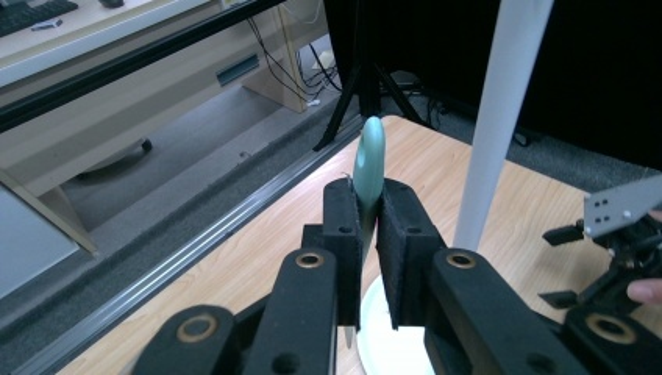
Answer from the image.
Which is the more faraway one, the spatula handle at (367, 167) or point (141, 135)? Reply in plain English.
Farther: point (141, 135)
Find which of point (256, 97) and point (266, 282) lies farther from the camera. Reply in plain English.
That's point (256, 97).
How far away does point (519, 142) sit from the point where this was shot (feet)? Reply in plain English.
Maybe 5ft.
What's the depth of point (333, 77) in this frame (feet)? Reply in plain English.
It's 7ft away.
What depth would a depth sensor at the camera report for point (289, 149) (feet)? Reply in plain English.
5ft or so.
